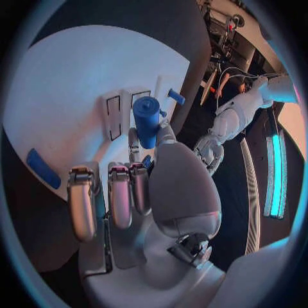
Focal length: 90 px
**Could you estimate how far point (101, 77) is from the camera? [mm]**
The estimated depth of point (101, 77) from the camera is 72 mm.

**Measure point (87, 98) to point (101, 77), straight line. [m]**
Taking depth into account, point (87, 98) and point (101, 77) are 0.025 m apart.

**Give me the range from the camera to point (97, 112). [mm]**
From the viewpoint of this photo, point (97, 112) is 92 mm away.

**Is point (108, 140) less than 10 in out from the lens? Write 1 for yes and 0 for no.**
1

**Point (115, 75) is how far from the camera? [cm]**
The estimated depth of point (115, 75) from the camera is 8.5 cm.

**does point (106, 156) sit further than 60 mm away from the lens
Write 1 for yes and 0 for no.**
1

